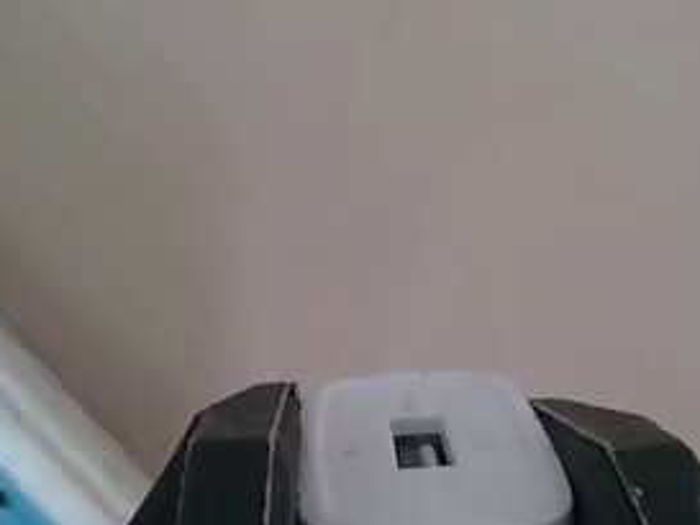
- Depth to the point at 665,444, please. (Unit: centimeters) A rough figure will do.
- about 8 centimetres
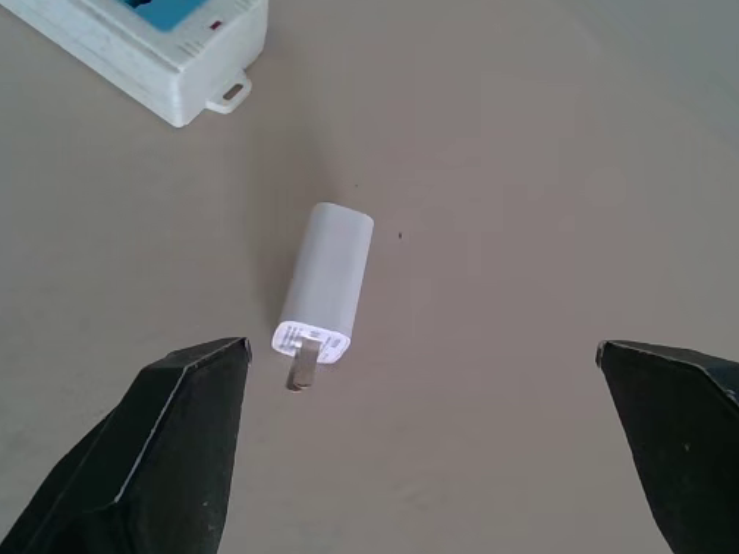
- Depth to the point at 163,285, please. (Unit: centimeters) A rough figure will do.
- about 22 centimetres
